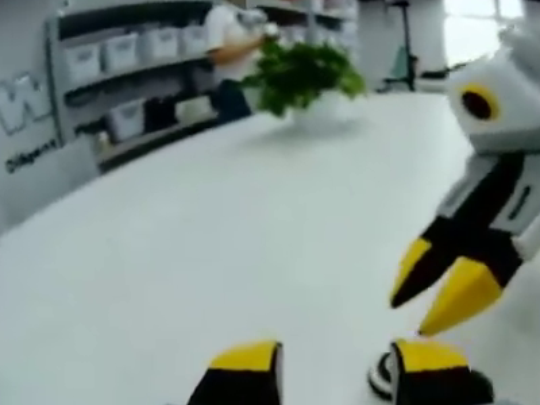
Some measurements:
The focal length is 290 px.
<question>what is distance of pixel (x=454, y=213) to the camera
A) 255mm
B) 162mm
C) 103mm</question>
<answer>B</answer>
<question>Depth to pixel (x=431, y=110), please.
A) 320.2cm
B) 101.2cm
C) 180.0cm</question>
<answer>B</answer>
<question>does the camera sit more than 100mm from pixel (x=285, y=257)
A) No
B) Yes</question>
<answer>B</answer>
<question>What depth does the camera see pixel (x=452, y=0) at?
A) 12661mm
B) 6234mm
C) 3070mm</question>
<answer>C</answer>
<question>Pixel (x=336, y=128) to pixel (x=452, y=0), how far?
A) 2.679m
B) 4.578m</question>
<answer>B</answer>
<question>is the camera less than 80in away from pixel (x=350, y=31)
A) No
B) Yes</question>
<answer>A</answer>
